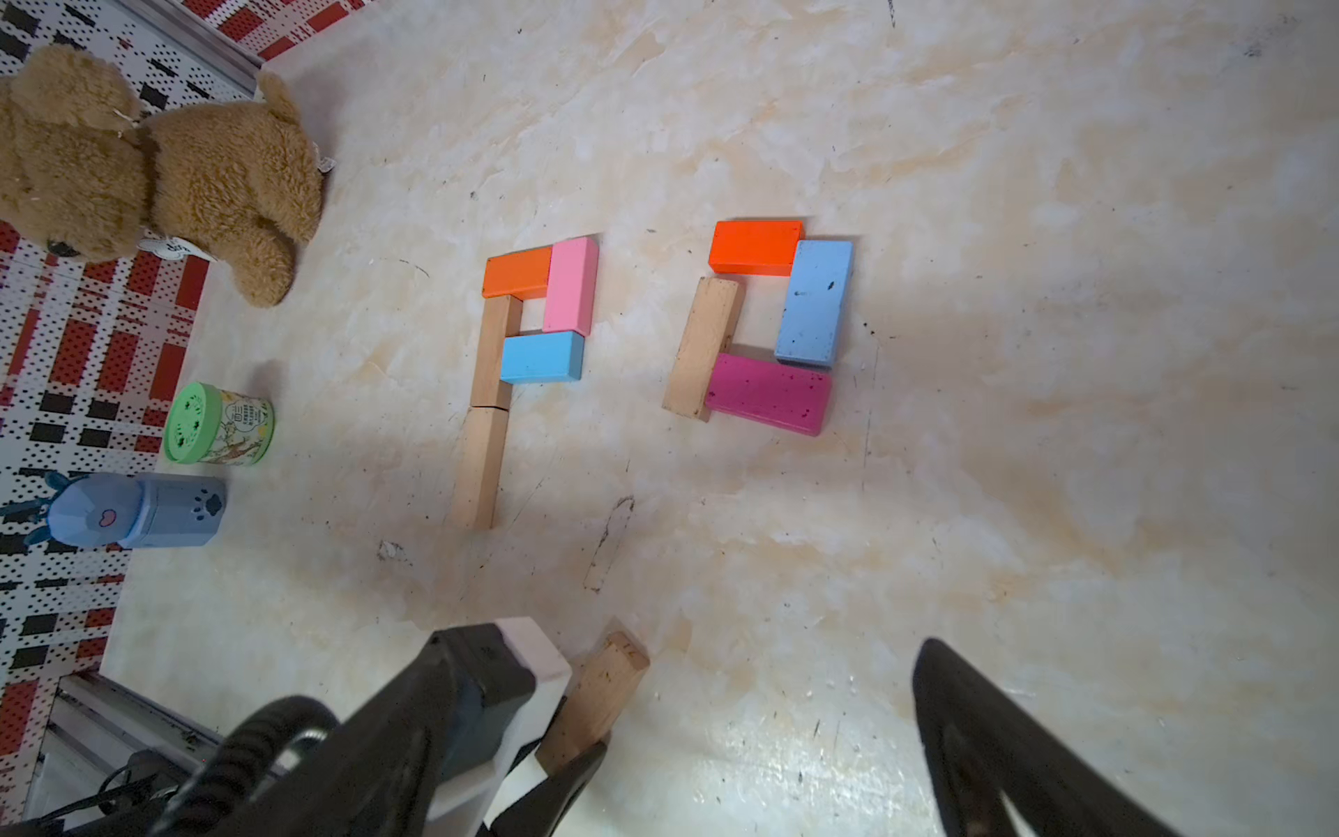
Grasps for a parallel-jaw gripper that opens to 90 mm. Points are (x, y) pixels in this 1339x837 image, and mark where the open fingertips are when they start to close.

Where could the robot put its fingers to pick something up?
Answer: [[527, 409], [538, 319]]

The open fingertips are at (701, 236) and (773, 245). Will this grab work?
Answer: No

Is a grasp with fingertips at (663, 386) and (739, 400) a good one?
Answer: No

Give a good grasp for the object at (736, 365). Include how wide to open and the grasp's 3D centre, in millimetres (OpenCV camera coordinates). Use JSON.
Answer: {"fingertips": [[678, 319], [755, 326]], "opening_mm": 48, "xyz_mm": [25, -48, 274]}

